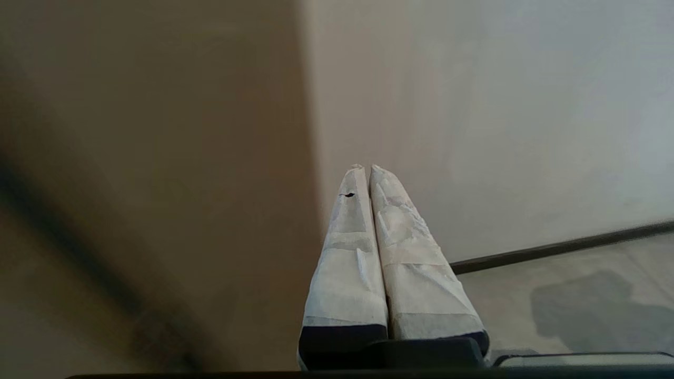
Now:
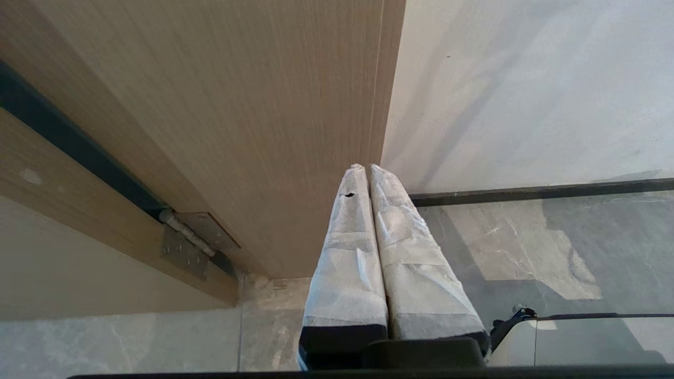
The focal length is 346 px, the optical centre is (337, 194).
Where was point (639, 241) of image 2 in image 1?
[601, 300]
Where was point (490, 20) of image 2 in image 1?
[419, 115]
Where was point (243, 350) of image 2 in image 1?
out of view
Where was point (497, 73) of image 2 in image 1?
[435, 154]
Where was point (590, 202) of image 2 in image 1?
[550, 267]
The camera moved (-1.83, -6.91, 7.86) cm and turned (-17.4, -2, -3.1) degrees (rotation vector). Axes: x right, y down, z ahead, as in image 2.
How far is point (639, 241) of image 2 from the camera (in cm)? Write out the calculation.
Match in image 1: (601, 300)
Lens distortion: small
With the camera's turn undone = (601, 300) rotated by (17.4, 2, 3.1) degrees = (603, 207)
Disparity in x = 603 - 639 = -36 px
Pixels from centre = 603 - 337 = 266 px
Depth = (focal length * move right - pixels from centre * move ahead) / disparity = (346 * (-1.83) - 266 * 7.86) / (-36) = (-633.18 - 2090.76) / (-36) = -2723.94 / (-36) = 75.7 cm
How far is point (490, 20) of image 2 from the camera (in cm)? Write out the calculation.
Match in image 1: (419, 115)
Lens distortion: small
With the camera's turn undone = (419, 115) rotated by (17.4, 2, 3.1) degrees = (451, -3)
Disparity in x = 451 - 490 = -39 px
Pixels from centre = 451 - 337 = 114 px
Depth = (focal length * move right - pixels from centre * move ahead) / disparity = (346 * (-1.83) - 114 * 7.86) / (-39) = (-633.18 - 896.04) / (-39) = -1529.22 / (-39) = 39.2 cm
